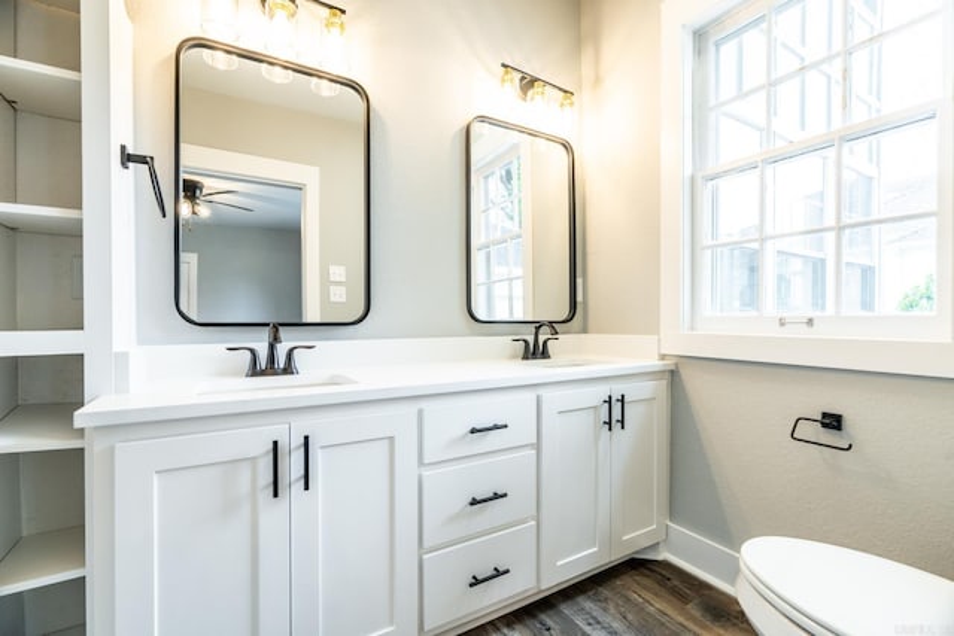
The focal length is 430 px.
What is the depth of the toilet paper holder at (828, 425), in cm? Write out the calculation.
Opposite edges: (788, 433), (853, 446)
Real size ≈ 20.9 cm
Size in the image = √((853 - 788)² + (446 - 433)²) = 66 px
Depth = focal length · real size / size in the image = 430 · 20.9 / 66 = 136.2 cm
